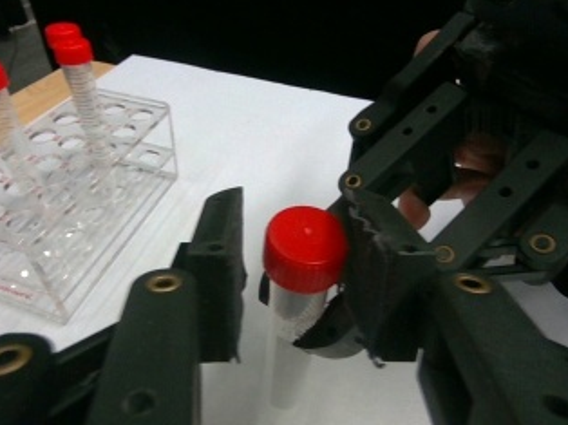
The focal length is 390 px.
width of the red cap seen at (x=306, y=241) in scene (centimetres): 2
